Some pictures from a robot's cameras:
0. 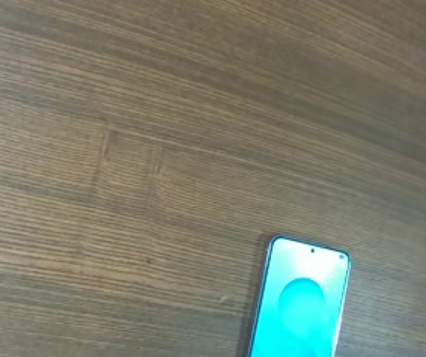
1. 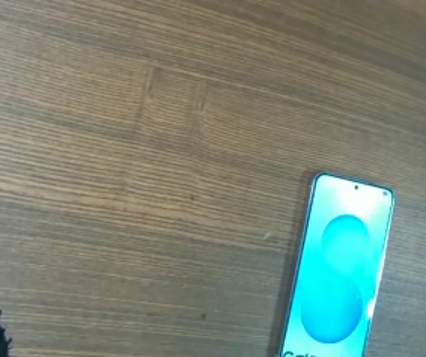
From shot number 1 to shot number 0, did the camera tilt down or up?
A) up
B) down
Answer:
A) up
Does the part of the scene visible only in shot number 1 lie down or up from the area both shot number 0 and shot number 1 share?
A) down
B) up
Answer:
A) down
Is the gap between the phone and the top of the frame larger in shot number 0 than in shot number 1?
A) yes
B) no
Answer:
A) yes
